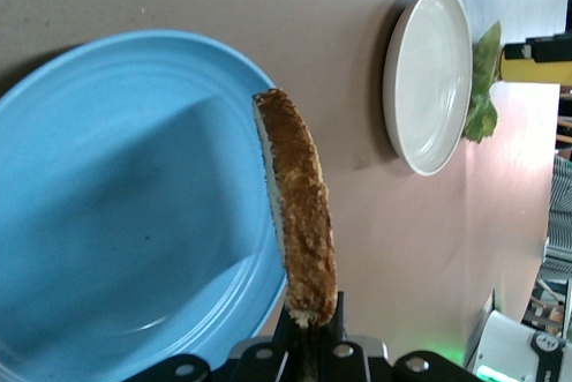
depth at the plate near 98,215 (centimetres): 21.3
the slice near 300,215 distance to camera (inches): 5.2
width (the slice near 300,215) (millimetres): 16
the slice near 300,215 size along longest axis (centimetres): 8.0
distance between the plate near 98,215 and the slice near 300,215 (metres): 0.133
